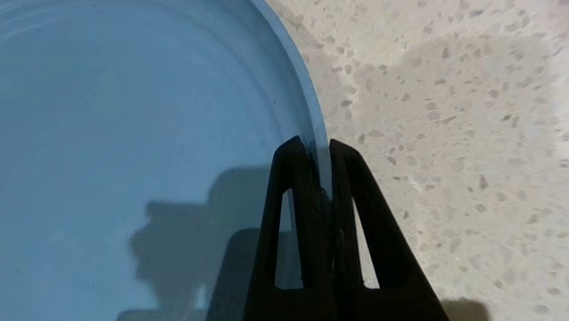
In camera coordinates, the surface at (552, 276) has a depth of 13.0 cm.
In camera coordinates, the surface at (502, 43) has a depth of 15.1 cm.
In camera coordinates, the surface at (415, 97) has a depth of 15.3 cm.
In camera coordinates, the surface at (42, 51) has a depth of 17.3 cm.
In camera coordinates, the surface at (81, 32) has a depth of 17.2 cm.
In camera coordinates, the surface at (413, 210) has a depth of 14.3 cm.
